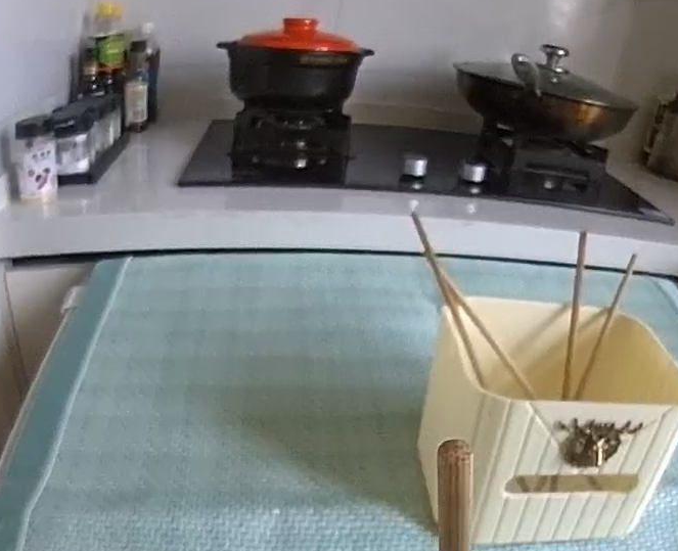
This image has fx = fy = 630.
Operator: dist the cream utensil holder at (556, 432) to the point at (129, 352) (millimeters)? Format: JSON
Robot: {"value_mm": 408}
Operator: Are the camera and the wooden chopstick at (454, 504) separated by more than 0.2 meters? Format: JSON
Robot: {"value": false}
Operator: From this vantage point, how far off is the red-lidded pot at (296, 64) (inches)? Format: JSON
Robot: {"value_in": 36.3}
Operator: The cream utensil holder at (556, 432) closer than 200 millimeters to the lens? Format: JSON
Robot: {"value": false}
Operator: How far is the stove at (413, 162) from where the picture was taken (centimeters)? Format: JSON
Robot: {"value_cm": 90.6}
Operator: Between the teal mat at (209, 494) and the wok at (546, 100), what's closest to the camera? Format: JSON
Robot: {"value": "teal mat"}
